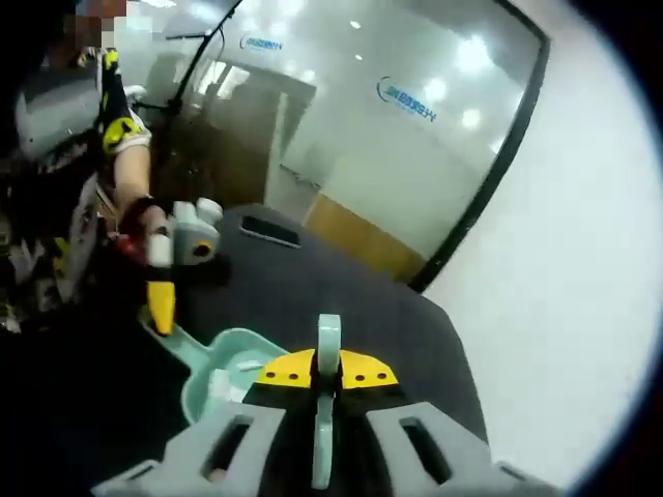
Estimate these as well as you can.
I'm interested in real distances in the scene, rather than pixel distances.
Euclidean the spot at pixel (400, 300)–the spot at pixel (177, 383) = 51.0 centimetres
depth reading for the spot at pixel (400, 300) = 53.2 centimetres
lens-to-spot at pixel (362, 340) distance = 34.3 centimetres
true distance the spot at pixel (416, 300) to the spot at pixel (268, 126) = 82.6 centimetres
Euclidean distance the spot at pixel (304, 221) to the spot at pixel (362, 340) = 66.3 centimetres
